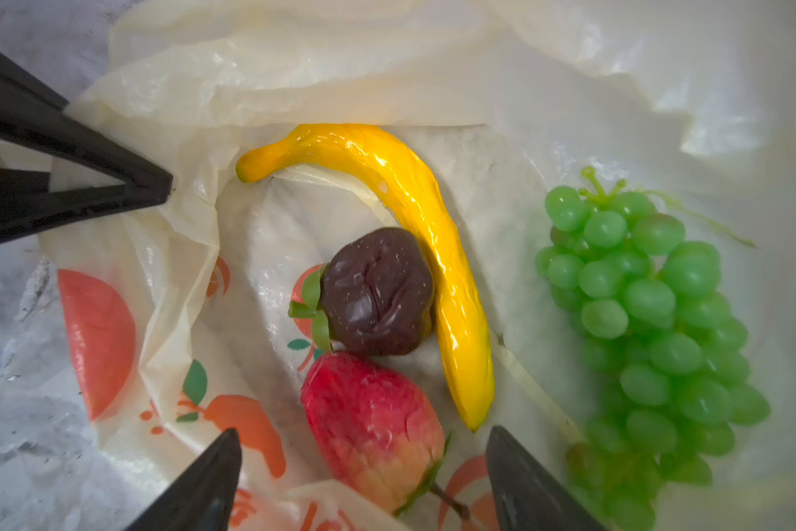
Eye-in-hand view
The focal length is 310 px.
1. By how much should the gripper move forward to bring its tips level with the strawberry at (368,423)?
Around 0.8 in to go.
